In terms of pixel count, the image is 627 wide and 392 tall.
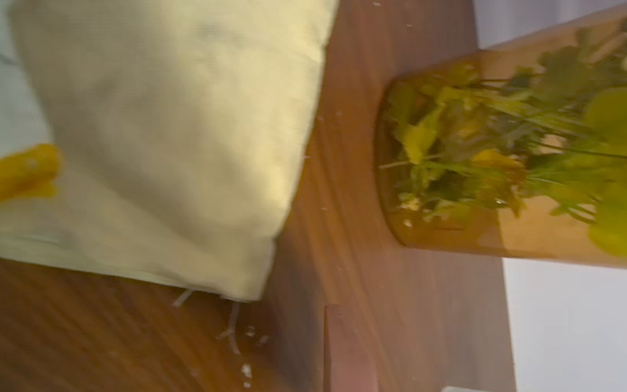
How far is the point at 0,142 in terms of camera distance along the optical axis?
122 millimetres

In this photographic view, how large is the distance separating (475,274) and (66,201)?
502mm

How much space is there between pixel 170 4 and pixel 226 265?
10.8 centimetres

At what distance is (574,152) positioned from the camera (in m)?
0.224

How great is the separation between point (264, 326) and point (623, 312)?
2.051ft

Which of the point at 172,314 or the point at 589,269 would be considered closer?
the point at 172,314

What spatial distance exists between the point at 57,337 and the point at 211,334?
0.066 metres

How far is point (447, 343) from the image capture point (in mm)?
430

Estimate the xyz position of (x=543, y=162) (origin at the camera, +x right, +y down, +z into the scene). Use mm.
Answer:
(146, -19, 236)

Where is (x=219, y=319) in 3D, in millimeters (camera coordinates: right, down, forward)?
(-46, 59, 193)

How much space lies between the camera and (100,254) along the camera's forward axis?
15.3 cm

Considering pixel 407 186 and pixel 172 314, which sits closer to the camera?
pixel 172 314

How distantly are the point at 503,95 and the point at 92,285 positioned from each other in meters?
0.250

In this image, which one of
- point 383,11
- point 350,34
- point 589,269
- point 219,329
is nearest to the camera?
point 219,329

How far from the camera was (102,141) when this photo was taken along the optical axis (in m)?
0.152

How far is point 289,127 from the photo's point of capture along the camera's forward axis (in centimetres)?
21.7

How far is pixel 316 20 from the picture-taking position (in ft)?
0.769

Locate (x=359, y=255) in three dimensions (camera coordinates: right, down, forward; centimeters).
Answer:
(3.6, 4.4, 29.3)

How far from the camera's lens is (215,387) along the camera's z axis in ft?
0.621

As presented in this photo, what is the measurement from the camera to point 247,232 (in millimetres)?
197

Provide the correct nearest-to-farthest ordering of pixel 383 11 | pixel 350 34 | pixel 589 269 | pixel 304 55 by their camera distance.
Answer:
pixel 304 55
pixel 350 34
pixel 383 11
pixel 589 269

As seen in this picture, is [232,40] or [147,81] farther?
[232,40]

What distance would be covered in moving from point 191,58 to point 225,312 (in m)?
0.113
